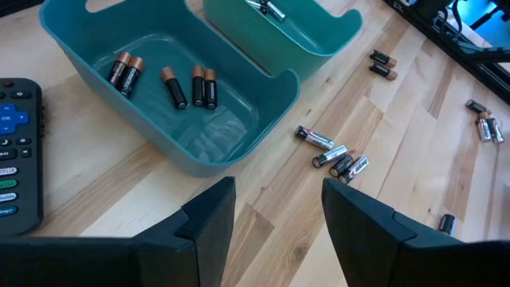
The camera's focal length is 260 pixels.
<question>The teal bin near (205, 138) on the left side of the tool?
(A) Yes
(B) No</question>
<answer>A</answer>
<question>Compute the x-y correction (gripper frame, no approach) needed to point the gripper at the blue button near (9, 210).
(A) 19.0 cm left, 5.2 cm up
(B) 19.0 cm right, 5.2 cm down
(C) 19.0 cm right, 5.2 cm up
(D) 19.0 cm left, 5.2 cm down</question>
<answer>D</answer>
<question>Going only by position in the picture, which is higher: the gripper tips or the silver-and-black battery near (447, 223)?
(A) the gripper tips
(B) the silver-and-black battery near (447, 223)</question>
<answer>A</answer>
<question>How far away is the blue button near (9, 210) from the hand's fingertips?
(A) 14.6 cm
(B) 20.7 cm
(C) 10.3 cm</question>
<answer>B</answer>
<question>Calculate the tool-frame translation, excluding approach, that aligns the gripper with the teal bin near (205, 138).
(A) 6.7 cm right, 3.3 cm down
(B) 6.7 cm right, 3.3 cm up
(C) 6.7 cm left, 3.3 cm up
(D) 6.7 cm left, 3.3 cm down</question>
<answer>D</answer>
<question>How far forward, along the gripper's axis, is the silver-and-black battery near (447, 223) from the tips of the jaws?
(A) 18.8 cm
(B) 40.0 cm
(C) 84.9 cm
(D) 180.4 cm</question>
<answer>A</answer>
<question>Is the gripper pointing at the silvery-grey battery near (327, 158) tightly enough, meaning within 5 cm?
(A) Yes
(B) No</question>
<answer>B</answer>
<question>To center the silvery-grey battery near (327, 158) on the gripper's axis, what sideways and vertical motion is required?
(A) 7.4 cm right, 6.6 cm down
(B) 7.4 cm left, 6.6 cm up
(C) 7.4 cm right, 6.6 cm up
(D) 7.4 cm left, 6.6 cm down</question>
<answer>A</answer>
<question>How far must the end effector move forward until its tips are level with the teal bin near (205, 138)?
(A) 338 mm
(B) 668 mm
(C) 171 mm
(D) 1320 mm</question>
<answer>C</answer>
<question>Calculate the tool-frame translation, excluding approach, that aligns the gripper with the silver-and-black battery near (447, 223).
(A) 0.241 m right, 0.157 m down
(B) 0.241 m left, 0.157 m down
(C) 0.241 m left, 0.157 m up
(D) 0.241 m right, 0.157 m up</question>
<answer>A</answer>
